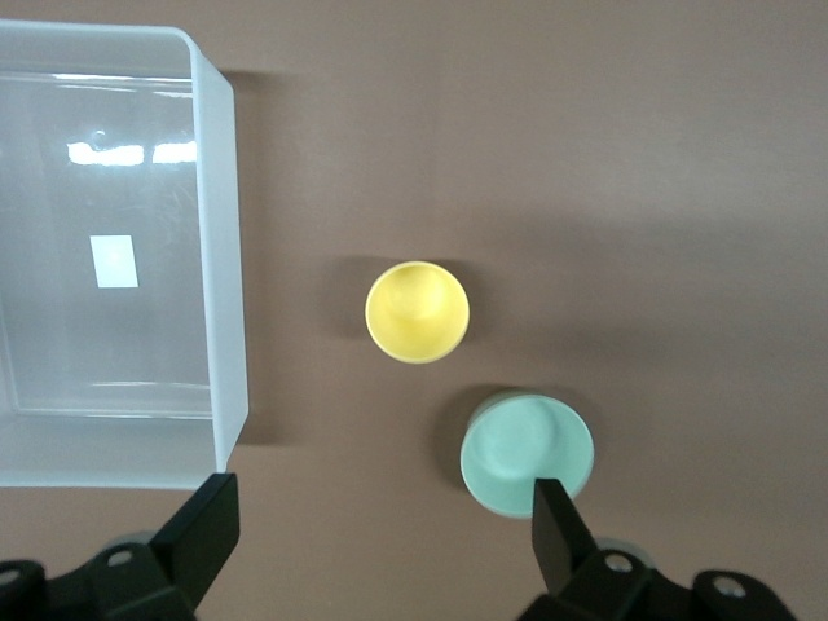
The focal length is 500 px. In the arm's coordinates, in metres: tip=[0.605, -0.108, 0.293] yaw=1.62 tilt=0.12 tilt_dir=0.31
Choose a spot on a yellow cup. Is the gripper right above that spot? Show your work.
Yellow cup: pixel (418, 303)
Where the gripper would land: (395, 323)
Error right in the picture ≈ 0.021 m
Error up in the picture ≈ 0.013 m
Picture right, in the arm's axes = (cos(yaw), sin(yaw)) = (cos(1.62), sin(1.62)) = (-0.049, 0.999)
Picture up, in the arm's axes = (-sin(yaw), cos(yaw)) = (-0.999, -0.049)
Move = error right · picture right + error up · picture up = 0.021 · (-0.049, 0.999) + 0.013 · (-0.999, -0.049) = (-0.014, 0.020) m
New position = tip + move = (0.605, -0.108) + (-0.014, 0.020) = (0.591, -0.088) m
Length of the move = √((-0.014)² + 0.020²) = 0.024 m
Lined up (within 0.02 m)? 0.024 ≥ 0.02, so no
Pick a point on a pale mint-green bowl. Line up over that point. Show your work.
Pale mint-green bowl: pixel (524, 436)
Where the gripper would land: (395, 323)
Error right in the picture ≈ 0.121 m
Error up in the picture ≈ -0.122 m
Picture right, in the arm's axes = (cos(yaw), sin(yaw)) = (cos(1.62), sin(1.62)) = (-0.049, 0.999)
Picture up, in the arm's axes = (-sin(yaw), cos(yaw)) = (-0.999, -0.049)
Move = error right · picture right + error up · picture up = 0.121 · (-0.049, 0.999) + (-0.122) · (-0.999, -0.049) = (0.116, 0.127) m
New position = tip + move = (0.605, -0.108) + (0.116, 0.127) = (0.721, 0.019) m
Length of the move = √(0.116² + 0.127²) = 0.172 m
Lined up to begin with (within 0.02 m)? 0.172 ≥ 0.02, so no
